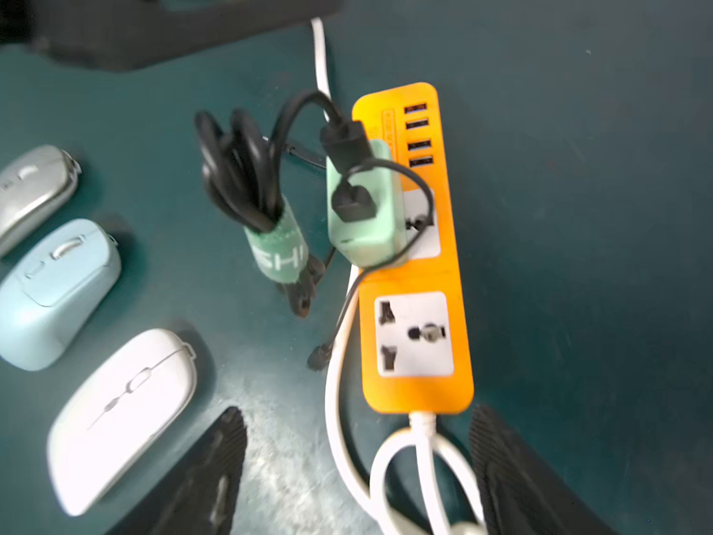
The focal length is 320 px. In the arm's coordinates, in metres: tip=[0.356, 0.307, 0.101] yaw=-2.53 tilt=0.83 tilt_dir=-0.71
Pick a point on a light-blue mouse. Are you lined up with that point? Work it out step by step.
Light-blue mouse: at (62, 278)
Spot straight below the gripper: (384, 404)
Gap right in the image ≈ -0.225 m
Gap up in the image ≈ 0.065 m
Image right, in the arm's axes = (cos(yaw), sin(yaw)) = (cos(-2.53), sin(-2.53)) = (-0.819, -0.574)
Image up, in the arm's axes = (-sin(yaw), cos(yaw)) = (0.574, -0.819)
Move = gap right * image right + gap up * image up = -0.225 * (-0.819, -0.574) + 0.065 * (0.574, -0.819) = (0.222, 0.076) m
New position = tip + move = (0.356, 0.307) + (0.222, 0.076) = (0.578, 0.383) m
Length of the move = sqrt(0.222^2 + 0.076^2) = 0.235 m
Lined up (within 0.02 m)? 0.235 >= 0.02, so no
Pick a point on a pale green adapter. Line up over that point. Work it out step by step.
Pale green adapter: at (369, 241)
Spot straight below the gripper: (384, 404)
Gap right in the image ≈ 0.003 m
Gap up in the image ≈ 0.058 m
Image right, in the arm's axes = (cos(yaw), sin(yaw)) = (cos(-2.53), sin(-2.53)) = (-0.819, -0.574)
Image up, in the arm's axes = (-sin(yaw), cos(yaw)) = (0.574, -0.819)
Move = gap right * image right + gap up * image up = 0.003 * (-0.819, -0.574) + 0.058 * (0.574, -0.819) = (0.031, -0.049) m
New position = tip + move = (0.356, 0.307) + (0.031, -0.049) = (0.387, 0.258) m
Length of the move = sqrt(0.031^2 + (-0.049)^2) = 0.058 m
Already lined up (within 0.02 m)? 0.058 >= 0.02, so no
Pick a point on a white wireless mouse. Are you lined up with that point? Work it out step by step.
White wireless mouse: at (132, 397)
Spot straight below the gripper: (384, 404)
Gap right in the image ≈ -0.159 m
Gap up in the image ≈ -0.004 m
Image right, in the arm's axes = (cos(yaw), sin(yaw)) = (cos(-2.53), sin(-2.53)) = (-0.819, -0.574)
Image up, in the arm's axes = (-sin(yaw), cos(yaw)) = (0.574, -0.819)
Move = gap right * image right + gap up * image up = -0.159 * (-0.819, -0.574) + (-0.004) * (0.574, -0.819) = (0.128, 0.095) m
New position = tip + move = (0.356, 0.307) + (0.128, 0.095) = (0.484, 0.402) m
Length of the move = sqrt(0.128^2 + 0.095^2) = 0.159 m
Lined up (within 0.02 m)? 0.159 >= 0.02, so no
